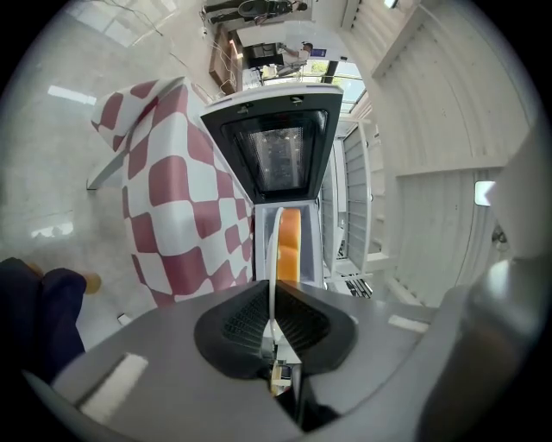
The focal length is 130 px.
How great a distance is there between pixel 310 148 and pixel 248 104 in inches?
5.97

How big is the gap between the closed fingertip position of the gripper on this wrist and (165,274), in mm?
189

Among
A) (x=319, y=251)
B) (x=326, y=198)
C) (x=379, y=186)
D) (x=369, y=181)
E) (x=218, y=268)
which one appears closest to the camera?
(x=218, y=268)

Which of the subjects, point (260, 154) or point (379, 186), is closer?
point (260, 154)

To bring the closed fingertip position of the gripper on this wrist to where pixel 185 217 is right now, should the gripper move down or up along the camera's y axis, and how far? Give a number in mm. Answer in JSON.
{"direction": "up", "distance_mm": 53}

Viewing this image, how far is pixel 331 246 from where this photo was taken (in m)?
1.573

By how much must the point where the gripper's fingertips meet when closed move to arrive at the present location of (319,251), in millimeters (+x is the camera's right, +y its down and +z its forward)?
(156, 66, 326)

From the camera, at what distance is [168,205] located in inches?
5.92

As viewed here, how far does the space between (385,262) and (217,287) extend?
107.20 inches

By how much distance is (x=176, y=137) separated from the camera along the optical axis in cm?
14.5

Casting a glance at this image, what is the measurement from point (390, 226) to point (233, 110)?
2.685 meters

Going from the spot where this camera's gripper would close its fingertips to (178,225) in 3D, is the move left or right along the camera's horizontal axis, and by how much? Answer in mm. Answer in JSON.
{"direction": "left", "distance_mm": 140}

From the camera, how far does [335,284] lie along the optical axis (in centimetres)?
417.2

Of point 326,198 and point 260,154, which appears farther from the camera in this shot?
point 326,198

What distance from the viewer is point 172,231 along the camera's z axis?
0.156 metres

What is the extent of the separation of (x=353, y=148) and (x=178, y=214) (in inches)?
80.98

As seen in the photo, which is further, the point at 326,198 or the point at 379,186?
the point at 379,186

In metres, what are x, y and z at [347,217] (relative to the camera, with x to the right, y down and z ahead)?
(1.206, 0.000, 1.952)

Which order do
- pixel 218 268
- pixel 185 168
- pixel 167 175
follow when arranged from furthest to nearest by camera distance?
pixel 218 268, pixel 185 168, pixel 167 175

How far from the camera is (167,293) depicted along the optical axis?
164 mm

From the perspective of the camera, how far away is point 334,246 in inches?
58.97

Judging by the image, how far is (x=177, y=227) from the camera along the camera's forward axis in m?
0.158

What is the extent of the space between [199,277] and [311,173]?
353 millimetres

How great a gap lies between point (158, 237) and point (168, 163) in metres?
0.109

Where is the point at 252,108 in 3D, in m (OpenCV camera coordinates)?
(-0.034, -0.178, 0.173)

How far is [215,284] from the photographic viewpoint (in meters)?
0.229

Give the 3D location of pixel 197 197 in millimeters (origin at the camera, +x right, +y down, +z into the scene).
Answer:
(-128, -35, 203)
